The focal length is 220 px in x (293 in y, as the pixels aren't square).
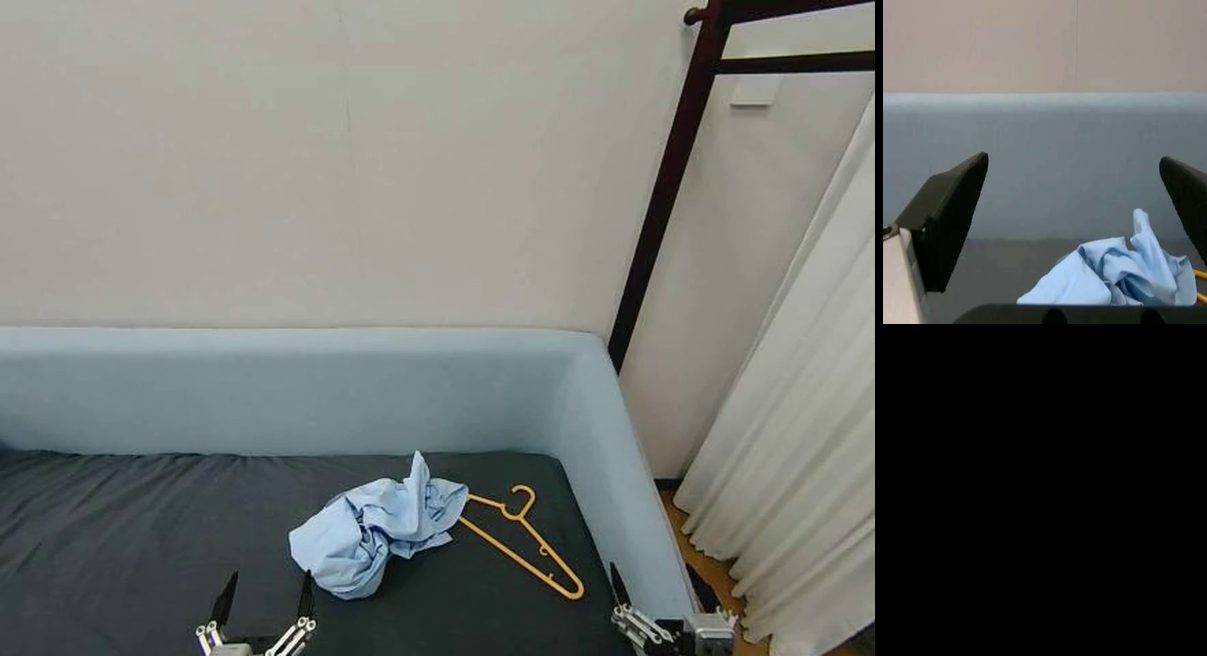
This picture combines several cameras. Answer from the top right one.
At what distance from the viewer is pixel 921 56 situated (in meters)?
0.595

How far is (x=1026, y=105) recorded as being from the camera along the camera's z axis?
0.437 metres

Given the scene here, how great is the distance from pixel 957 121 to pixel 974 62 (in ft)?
0.627

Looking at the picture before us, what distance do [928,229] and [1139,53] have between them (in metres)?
0.608

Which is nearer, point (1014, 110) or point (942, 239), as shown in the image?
point (942, 239)

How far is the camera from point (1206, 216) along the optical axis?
88 mm

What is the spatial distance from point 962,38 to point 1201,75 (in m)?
0.643

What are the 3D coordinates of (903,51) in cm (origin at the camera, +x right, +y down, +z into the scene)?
(-37.8, -22.1, 59.9)

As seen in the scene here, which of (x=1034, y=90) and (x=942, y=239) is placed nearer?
(x=942, y=239)

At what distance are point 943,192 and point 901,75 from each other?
25.40 inches

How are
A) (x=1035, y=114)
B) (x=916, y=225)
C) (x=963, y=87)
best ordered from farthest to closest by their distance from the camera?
(x=963, y=87) → (x=1035, y=114) → (x=916, y=225)

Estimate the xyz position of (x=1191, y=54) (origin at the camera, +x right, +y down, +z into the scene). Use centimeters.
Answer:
(38.7, -21.3, 55.8)

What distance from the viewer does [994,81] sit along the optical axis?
1.914 feet

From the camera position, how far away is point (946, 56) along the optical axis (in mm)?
592

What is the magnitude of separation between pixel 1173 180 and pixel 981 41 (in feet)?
1.915

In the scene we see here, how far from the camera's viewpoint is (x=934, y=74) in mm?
594

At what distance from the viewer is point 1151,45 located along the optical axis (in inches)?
22.10

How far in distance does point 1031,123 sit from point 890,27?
0.486m

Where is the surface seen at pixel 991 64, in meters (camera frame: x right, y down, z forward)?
(-0.139, -0.192, 0.581)

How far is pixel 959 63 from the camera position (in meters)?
0.589

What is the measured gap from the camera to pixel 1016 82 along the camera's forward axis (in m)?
0.578

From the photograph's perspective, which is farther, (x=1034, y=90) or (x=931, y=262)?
(x=1034, y=90)

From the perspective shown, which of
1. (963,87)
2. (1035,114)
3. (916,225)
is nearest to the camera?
(916,225)
